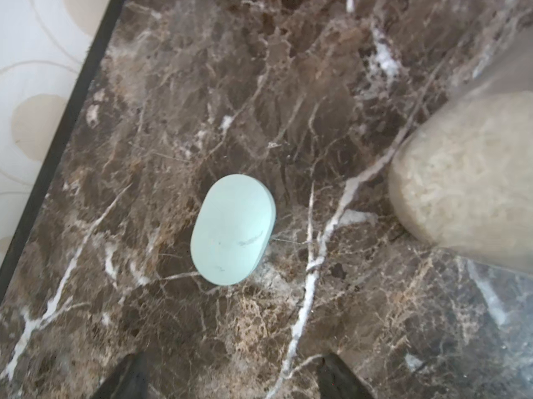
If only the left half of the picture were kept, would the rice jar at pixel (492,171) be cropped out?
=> yes
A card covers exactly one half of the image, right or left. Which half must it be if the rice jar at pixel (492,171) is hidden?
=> right
